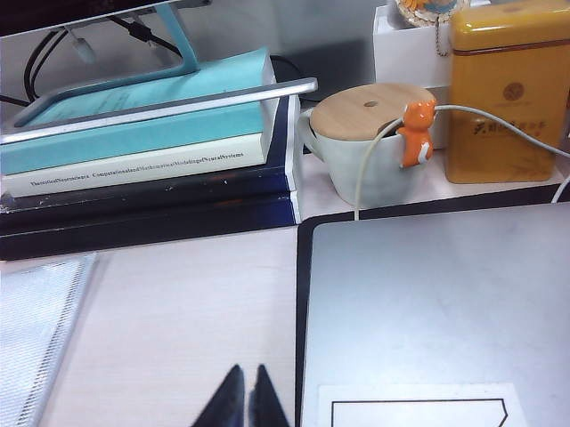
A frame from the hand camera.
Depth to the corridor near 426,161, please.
not visible
